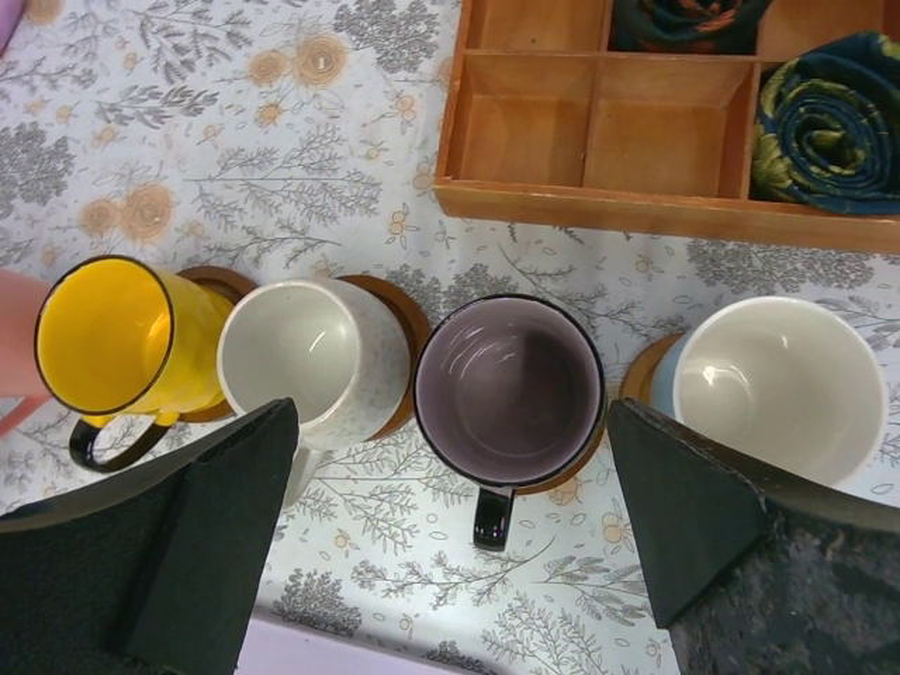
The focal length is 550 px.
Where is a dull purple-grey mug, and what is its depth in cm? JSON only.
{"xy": [508, 393], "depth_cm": 33.6}
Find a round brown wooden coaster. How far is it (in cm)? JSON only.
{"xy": [414, 322], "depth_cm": 35.2}
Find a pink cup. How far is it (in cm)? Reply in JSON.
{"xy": [23, 294], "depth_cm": 35.5}
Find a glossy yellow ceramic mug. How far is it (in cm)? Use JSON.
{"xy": [127, 336], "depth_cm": 35.2}
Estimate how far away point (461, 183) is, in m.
0.319
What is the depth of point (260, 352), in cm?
30.7
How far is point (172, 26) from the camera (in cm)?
42.9
